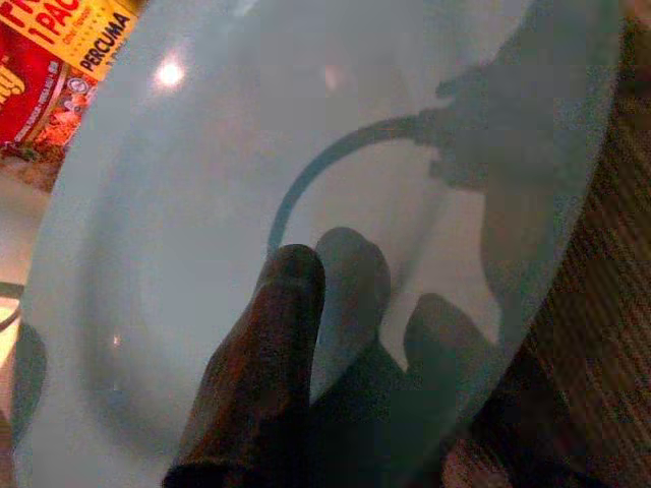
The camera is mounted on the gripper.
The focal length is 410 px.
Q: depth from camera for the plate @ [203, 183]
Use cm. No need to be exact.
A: The plate @ [203, 183] appears at a camera distance of 17 cm.
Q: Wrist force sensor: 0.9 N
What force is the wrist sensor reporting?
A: 0.9 N
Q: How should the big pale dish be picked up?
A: Grip it gently by the rim and keep it level, since it looks smooth and could slip or break.
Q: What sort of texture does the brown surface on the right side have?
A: It has a ribbed, woven-looking texture with fine lines.
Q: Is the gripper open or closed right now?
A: I can't tell for sure, because only one dark finger is clearly visible.
